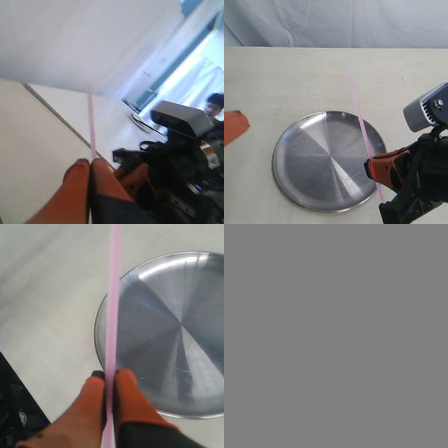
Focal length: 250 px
how far forward must the claw go to be level with the arm label near column 206, row 152
1. 0.180 m
2. 0.328 m
3. 0.596 m
1.
Looking at the image, how far left or right of the fingertips is the arm label near column 206, row 152?
1. 0.149 m left
2. 0.149 m right
2.
